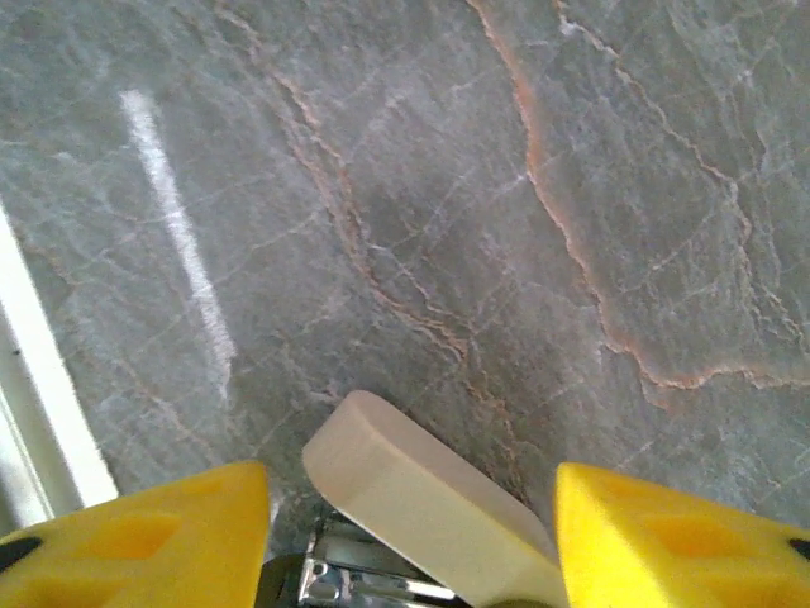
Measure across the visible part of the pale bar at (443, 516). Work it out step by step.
True size ≈ 2.4 cm
Edge pixels: (410, 562), (479, 470)
Apparent size = √((479 − 410)² + (562 − 470)²) = 115 px
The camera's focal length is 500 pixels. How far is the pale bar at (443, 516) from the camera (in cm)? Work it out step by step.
Distance = focal length × true size ÷ apparent size = 500 × 2.4 ÷ 115 = 10.4 cm
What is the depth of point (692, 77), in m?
0.103
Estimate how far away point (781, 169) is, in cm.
10.6
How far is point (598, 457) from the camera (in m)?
0.114
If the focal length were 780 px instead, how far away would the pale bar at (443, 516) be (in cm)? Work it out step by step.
Distance = focal length × true size ÷ apparent size = 780 × 2.4 ÷ 115 = 16.3 cm
